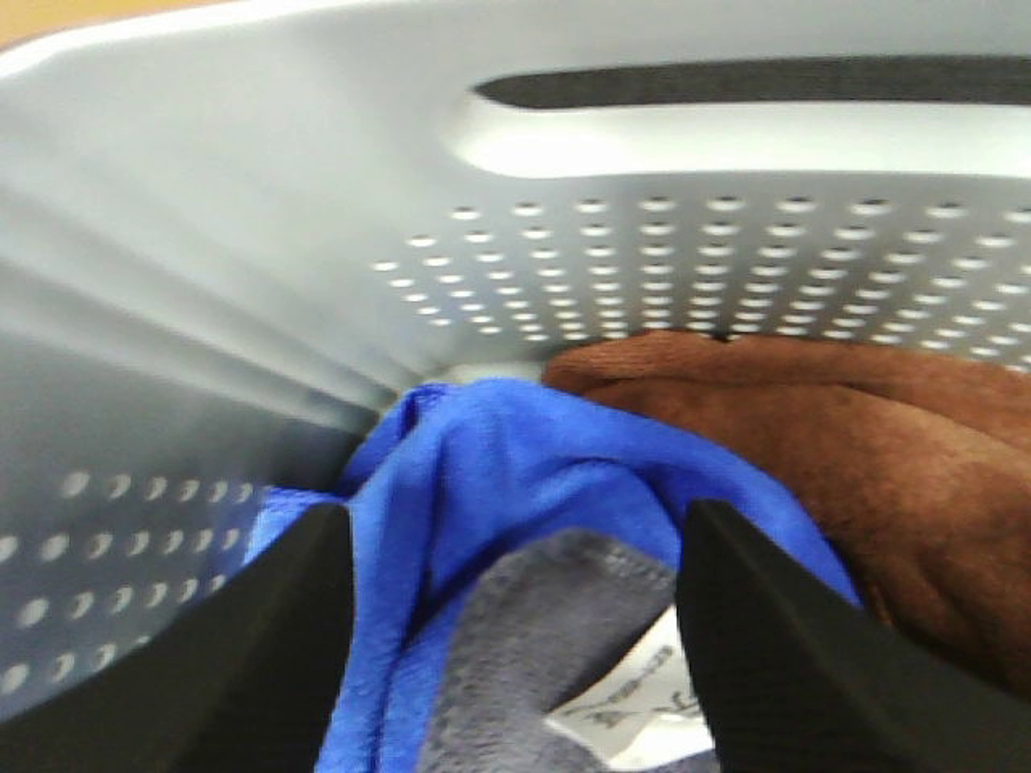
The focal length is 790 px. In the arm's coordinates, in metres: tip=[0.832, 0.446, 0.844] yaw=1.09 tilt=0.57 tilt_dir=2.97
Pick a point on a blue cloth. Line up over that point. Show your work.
Blue cloth: pixel (485, 467)
Spot straight below the gripper: (537, 548)
Gap right in the picture ≈ -0.011 m
Gap up in the picture ≈ 0.015 m
Picture right, in the arm's axes = (cos(yaw), sin(yaw)) = (cos(1.09), sin(1.09)) = (0.462, 0.887)
Picture up, in the arm's axes = (-sin(yaw), cos(yaw)) = (-0.887, 0.462)
Move = gap right × picture right + gap up × picture up = -0.011 × (0.462, 0.887) + 0.015 × (-0.887, 0.462) = (-0.018, -0.003) m
New position = tip + move = (0.832, 0.446) + (-0.018, -0.003) = (0.814, 0.443) m
Length of the move = √((-0.018)² + (-0.003)²) = 0.018 m
Lined up to begin with (within 0.02 m)? 0.018 < 0.02, so yes
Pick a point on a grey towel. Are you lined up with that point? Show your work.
Grey towel: pixel (516, 653)
Spot straight below the gripper: (537, 548)
Gap right in the picture ≈ -0.002 m
Gap up in the picture ≈ -0.017 m
Picture right, in the arm's axes = (cos(yaw), sin(yaw)) = (cos(1.09), sin(1.09)) = (0.462, 0.887)
Picture up, in the arm's axes = (-sin(yaw), cos(yaw)) = (-0.887, 0.462)
Move = gap right × picture right + gap up × picture up = -0.002 × (0.462, 0.887) + (-0.017) × (-0.887, 0.462) = (0.014, -0.010) m
New position = tip + move = (0.832, 0.446) + (0.014, -0.010) = (0.846, 0.436) m
Length of the move = √(0.014² + (-0.010)²) = 0.017 m
Lined up (within 0.02 m)? 0.017 < 0.02, so yes
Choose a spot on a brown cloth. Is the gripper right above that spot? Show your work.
Brown cloth: pixel (838, 453)
Spot straight below the gripper: (537, 548)
Gap right in the picture ≈ 0.062 m
Gap up in the picture ≈ 0.020 m
Picture right, in the arm's axes = (cos(yaw), sin(yaw)) = (cos(1.09), sin(1.09)) = (0.462, 0.887)
Picture up, in the arm's axes = (-sin(yaw), cos(yaw)) = (-0.887, 0.462)
Move = gap right × picture right + gap up × picture up = 0.062 × (0.462, 0.887) + 0.020 × (-0.887, 0.462) = (0.011, 0.064) m
New position = tip + move = (0.832, 0.446) + (0.011, 0.064) = (0.843, 0.510) m
Length of the move = √(0.011² + 0.064²) = 0.065 m
Lined up (within 0.02 m)? 0.065 ≥ 0.02, so no
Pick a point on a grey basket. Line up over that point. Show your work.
Grey basket: pixel (244, 211)
Spot straight below the gripper: (537, 548)
Gap right in the picture ≈ -0.039 m
Gap up in the picture ≈ 0.052 m
Picture right, in the arm's axes = (cos(yaw), sin(yaw)) = (cos(1.09), sin(1.09)) = (0.462, 0.887)
Picture up, in the arm's axes = (-sin(yaw), cos(yaw)) = (-0.887, 0.462)
Move = gap right × picture right + gap up × picture up = -0.039 × (0.462, 0.887) + 0.052 × (-0.887, 0.462) = (-0.064, -0.011) m
New position = tip + move = (0.832, 0.446) + (-0.064, -0.011) = (0.768, 0.435) m
Length of the move = √((-0.064)² + (-0.011)²) = 0.065 m
Lined up to begin with (within 0.02 m)? 0.065 ≥ 0.02, so no
